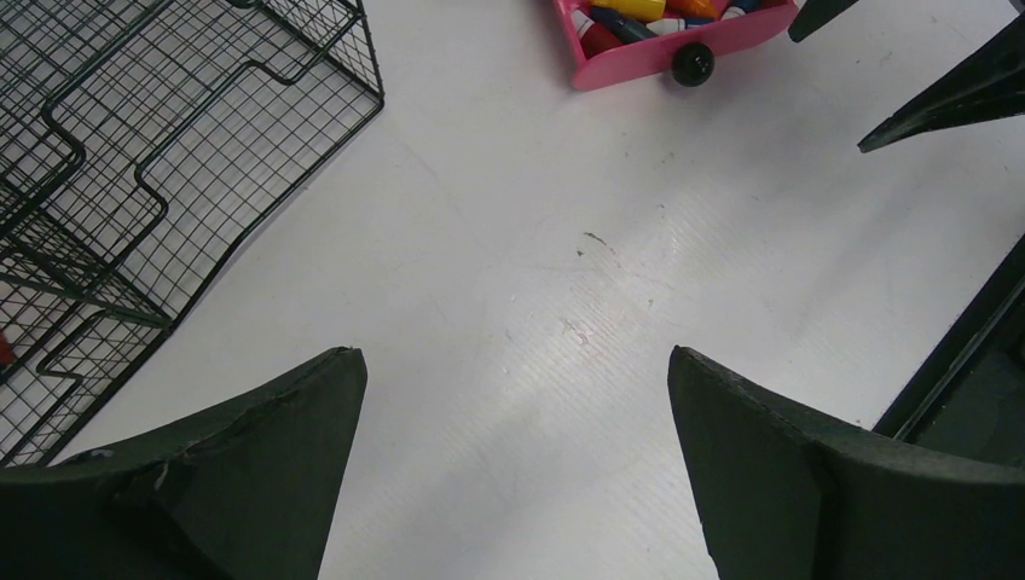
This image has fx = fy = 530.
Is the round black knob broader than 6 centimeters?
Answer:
no
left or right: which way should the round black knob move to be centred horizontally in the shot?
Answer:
left
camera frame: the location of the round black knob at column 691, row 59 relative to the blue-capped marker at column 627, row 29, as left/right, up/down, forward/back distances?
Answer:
right: 4.4 centimeters, down: 2.7 centimeters and back: 1.0 centimeters
